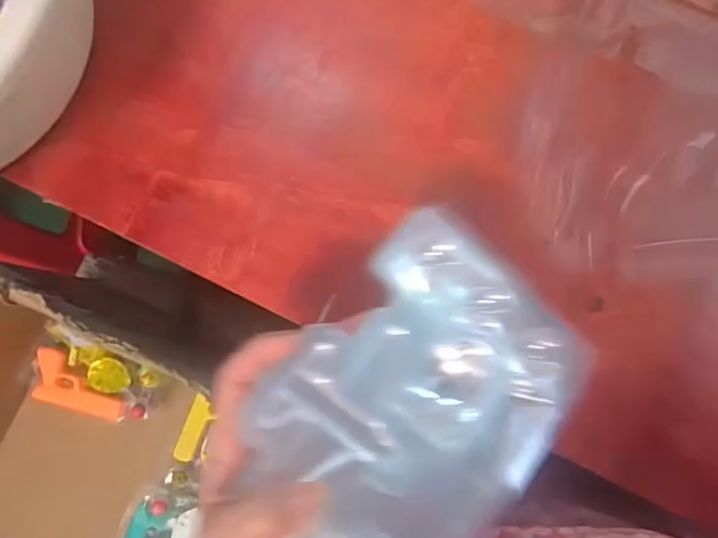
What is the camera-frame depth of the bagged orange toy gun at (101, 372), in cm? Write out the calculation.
Opposite edges: (35, 354), (167, 398)
Real span parallel to the image plane ≈ 17.1 cm
Apparent span = √((167 − 35)² + (398 − 354)²) = 139 px
Focal length ≈ 520 px
Depth = focal length × real span / apparent span = 520 × 17.1 / 139 = 64.0 cm
